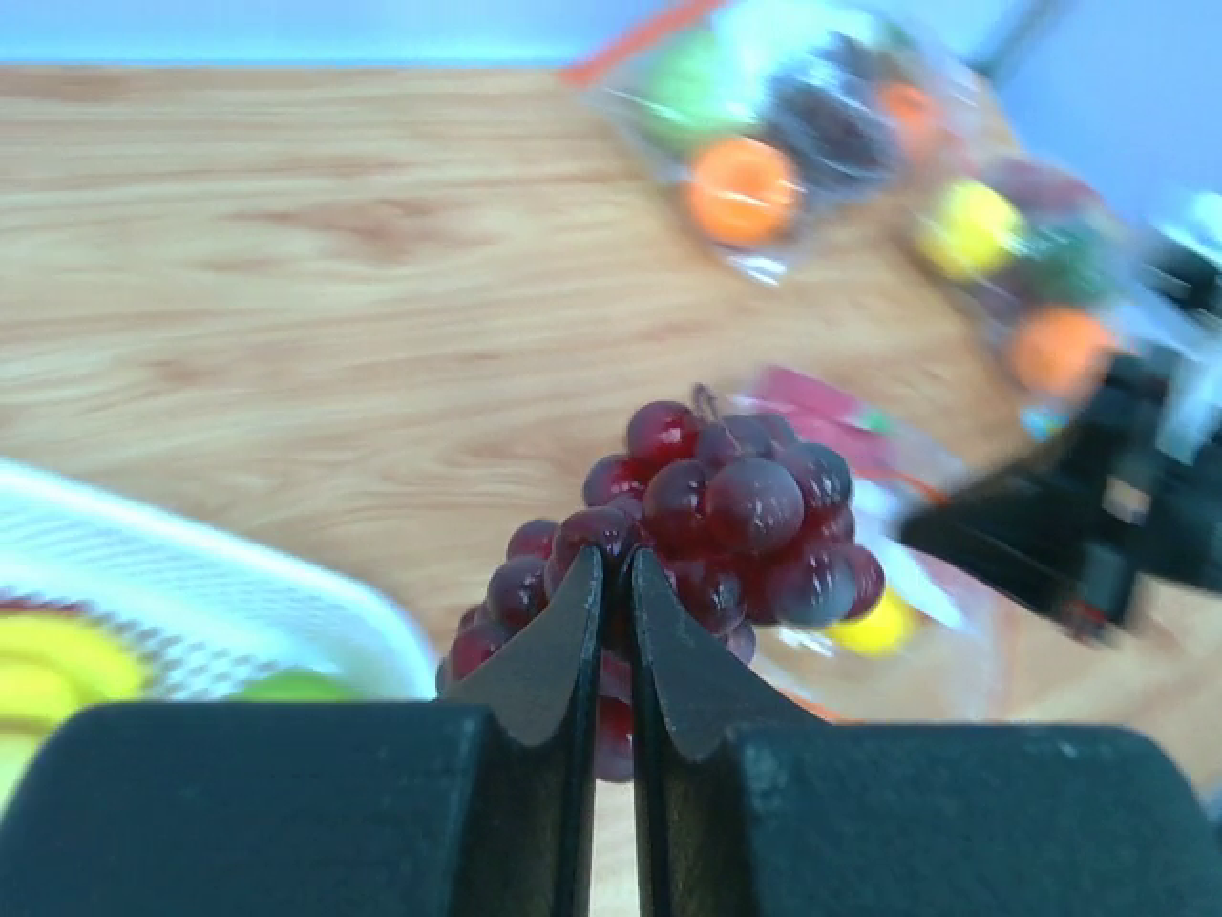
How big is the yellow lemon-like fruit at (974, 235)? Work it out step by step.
Physical size ≈ 7.3 cm
Endpoints: (935, 211), (1010, 259)
Size in pixels = √((1010 − 935)² + (259 − 211)²) = 89 px
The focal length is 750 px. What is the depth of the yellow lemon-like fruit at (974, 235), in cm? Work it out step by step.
Distance = focal length × physical size / size in pixels = 750 × 7.3 / 89 = 61.5 cm
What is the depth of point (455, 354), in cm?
49.9
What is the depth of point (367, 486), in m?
0.450
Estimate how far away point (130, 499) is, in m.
0.408
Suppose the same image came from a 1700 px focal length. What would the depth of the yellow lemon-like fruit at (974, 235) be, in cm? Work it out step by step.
Distance = focal length × physical size / size in pixels = 1700 × 7.3 / 89 = 139.4 cm
